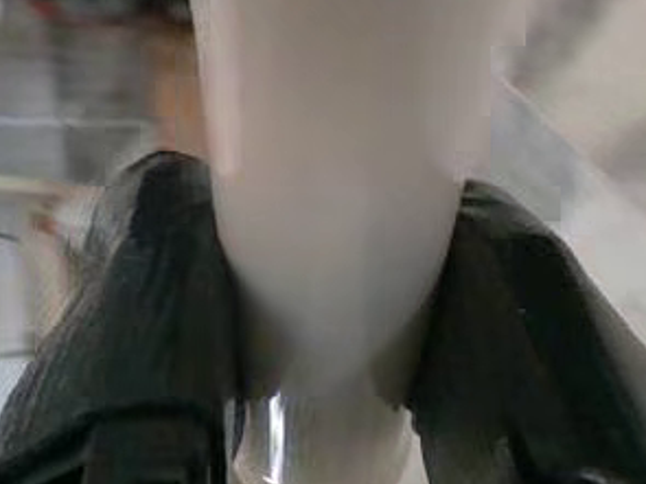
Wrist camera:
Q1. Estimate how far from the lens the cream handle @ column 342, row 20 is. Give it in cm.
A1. Its depth is about 5.9 cm.

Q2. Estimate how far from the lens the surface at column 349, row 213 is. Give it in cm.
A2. Its depth is about 7.0 cm.

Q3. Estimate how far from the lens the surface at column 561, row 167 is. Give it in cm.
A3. Its depth is about 104.6 cm.

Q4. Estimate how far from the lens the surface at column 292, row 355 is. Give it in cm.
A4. Its depth is about 8.3 cm.

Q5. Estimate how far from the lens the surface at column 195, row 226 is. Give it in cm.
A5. Its depth is about 7.7 cm.

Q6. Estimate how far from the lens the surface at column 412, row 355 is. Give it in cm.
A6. Its depth is about 8.5 cm.

